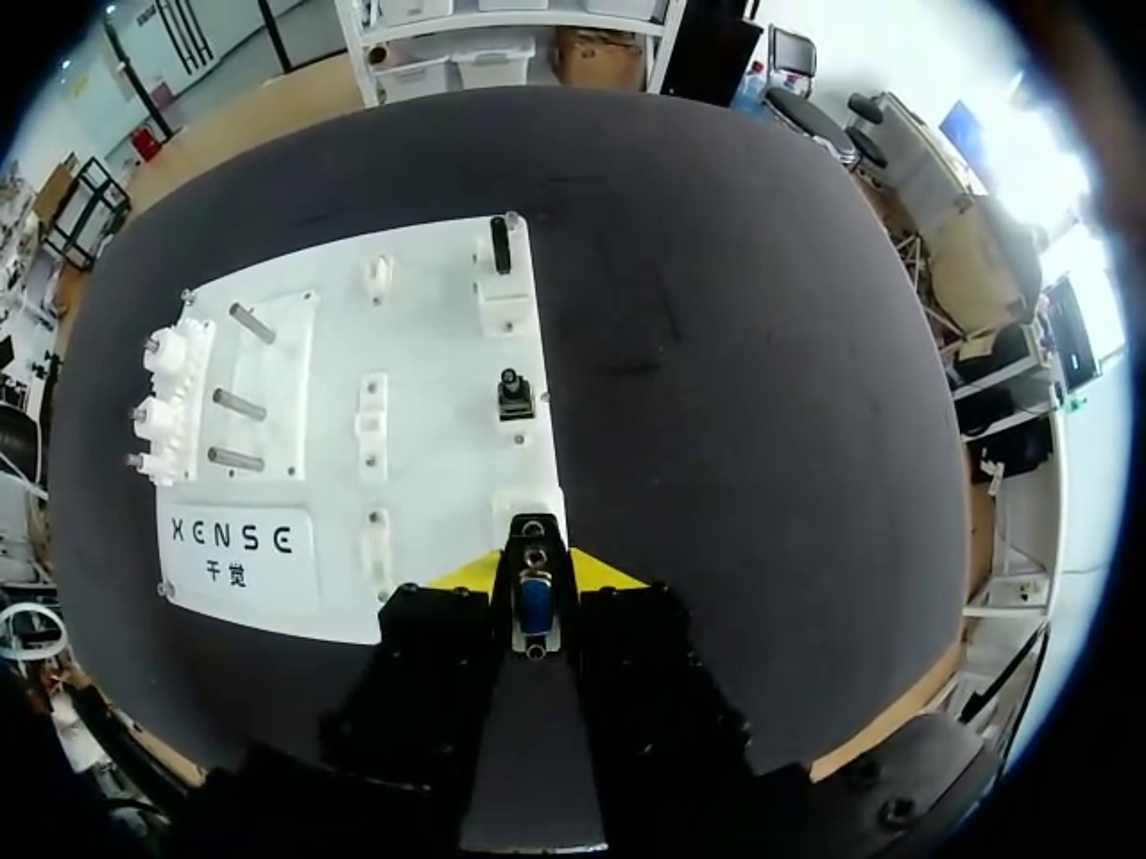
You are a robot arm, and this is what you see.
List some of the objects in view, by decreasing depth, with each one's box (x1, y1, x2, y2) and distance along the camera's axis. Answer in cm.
- white plastic board: [156, 218, 564, 644]; 18.4 cm
- black connector: [498, 369, 535, 421]; 17.4 cm
- black connector: [491, 217, 512, 276]; 16.0 cm
- metal rod: [229, 302, 276, 345]; 15.2 cm
- metal rod: [213, 388, 267, 421]; 14.8 cm

